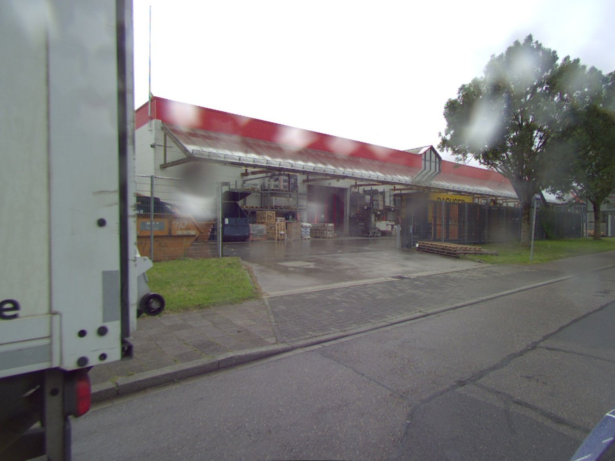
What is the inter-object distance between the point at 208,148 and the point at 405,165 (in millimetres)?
23020

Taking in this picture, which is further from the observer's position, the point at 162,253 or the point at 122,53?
the point at 162,253

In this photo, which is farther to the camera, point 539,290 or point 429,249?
point 429,249

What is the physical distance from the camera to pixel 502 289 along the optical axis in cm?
922

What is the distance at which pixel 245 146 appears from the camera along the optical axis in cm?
2630

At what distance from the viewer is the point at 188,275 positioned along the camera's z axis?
28.3 ft

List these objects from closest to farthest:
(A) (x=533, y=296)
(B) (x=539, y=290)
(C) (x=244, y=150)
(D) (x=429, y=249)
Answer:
(A) (x=533, y=296)
(B) (x=539, y=290)
(D) (x=429, y=249)
(C) (x=244, y=150)

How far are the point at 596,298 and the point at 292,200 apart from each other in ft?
83.4

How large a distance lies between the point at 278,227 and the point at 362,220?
1373 centimetres

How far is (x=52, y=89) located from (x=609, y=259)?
70.1ft

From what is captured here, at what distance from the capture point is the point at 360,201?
35504mm

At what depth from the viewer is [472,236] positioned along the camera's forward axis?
22773 mm

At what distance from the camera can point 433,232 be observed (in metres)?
20.2

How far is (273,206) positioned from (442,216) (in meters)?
14.2

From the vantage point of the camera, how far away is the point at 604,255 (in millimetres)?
19225

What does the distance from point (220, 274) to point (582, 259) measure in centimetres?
1587

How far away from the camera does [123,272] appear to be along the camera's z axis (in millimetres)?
8760

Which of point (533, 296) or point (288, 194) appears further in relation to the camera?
point (288, 194)

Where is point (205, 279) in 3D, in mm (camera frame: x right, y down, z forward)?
(-2223, 1019, 8371)

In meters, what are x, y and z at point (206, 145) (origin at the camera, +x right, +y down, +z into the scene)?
(-7.12, -5.74, 26.88)

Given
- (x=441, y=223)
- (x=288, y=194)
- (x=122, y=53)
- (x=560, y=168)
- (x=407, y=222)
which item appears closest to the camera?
(x=122, y=53)

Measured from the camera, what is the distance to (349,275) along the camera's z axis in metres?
10.1

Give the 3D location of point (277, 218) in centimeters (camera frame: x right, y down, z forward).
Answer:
(-214, -87, 2742)
